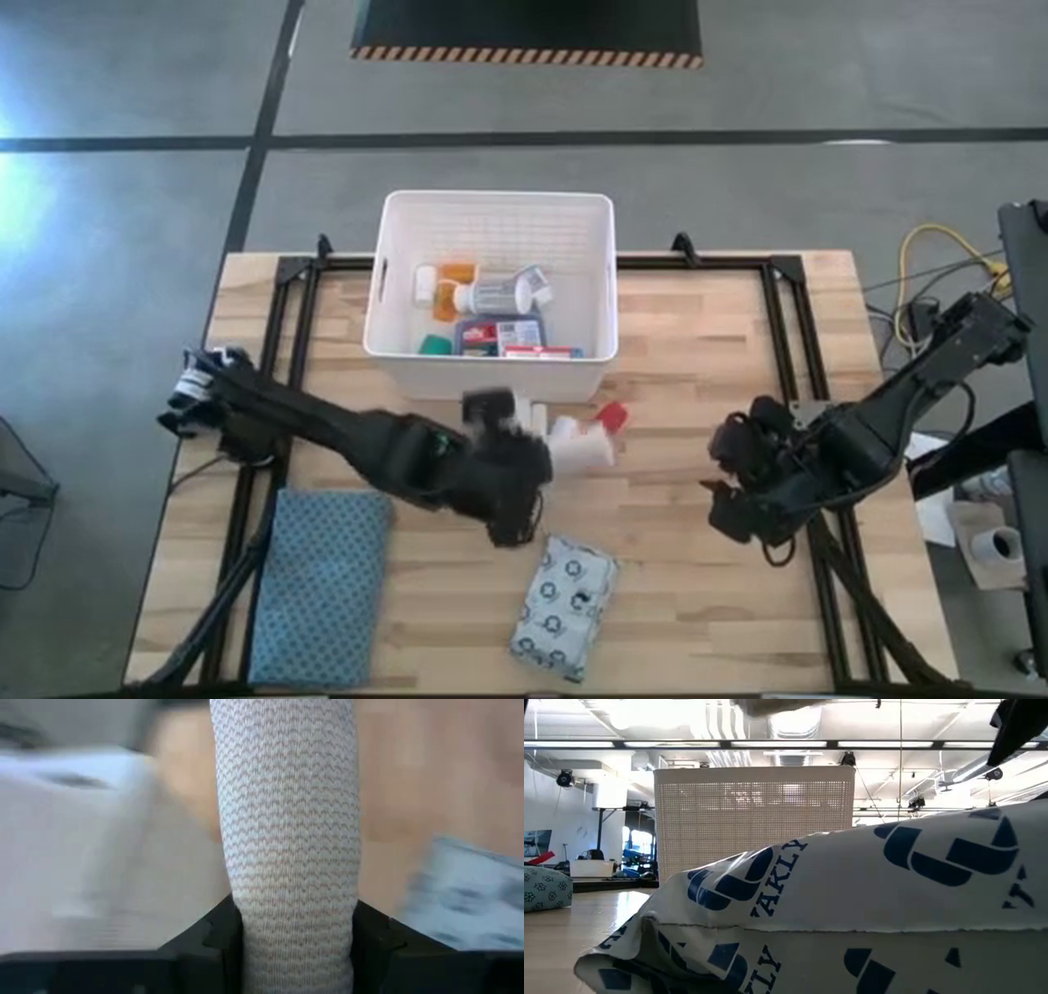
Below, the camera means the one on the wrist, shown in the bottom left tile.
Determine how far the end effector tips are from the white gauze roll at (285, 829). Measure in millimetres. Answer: 45 mm
